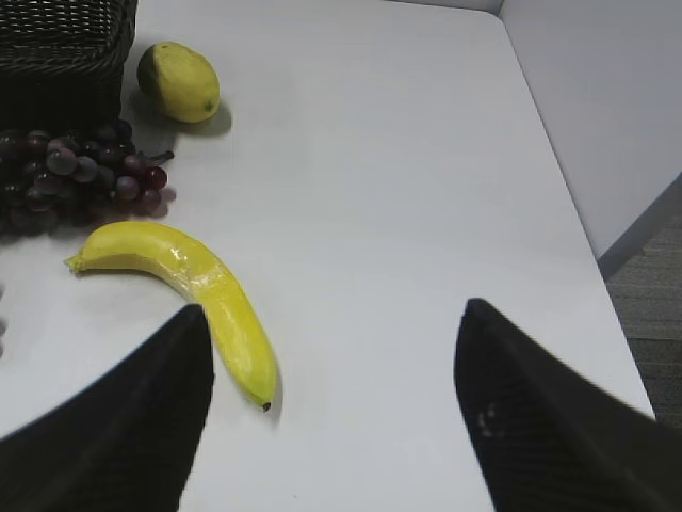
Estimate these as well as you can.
Quick one: depth of point 448,239 (m)?
Around 0.434 m.
Depth of point 634,22 from the viewer (m)?
It's about 0.418 m away.
What is the distance between point 441,434 and point 410,435, measured point to point (m)?
Somewhere around 0.020 m.
For this image, determine the depth of point 550,297. In m, please.
It's roughly 0.410 m from the lens.
How far off is point 448,239 from point 51,365 (m)?
Around 0.299 m.
For this image, determine the depth of point 410,435. In m, please.
0.329 m from the camera.
farther from camera: point 69,479 or point 441,434?
Point 441,434, I'd say.
Estimate depth: point 51,365. In m, please.
0.330 m or so.
